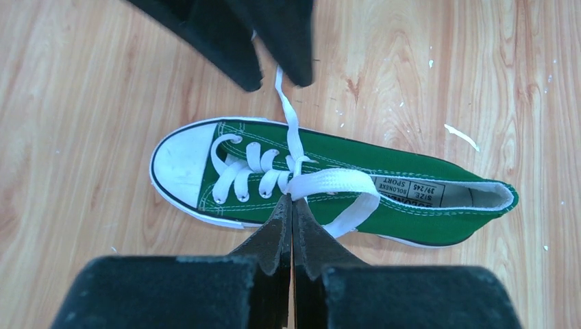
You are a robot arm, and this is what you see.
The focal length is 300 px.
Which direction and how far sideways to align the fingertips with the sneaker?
left: 4.8 centimeters

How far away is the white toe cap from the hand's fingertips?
about 12.7 centimeters

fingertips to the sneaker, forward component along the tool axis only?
about 6.5 centimeters

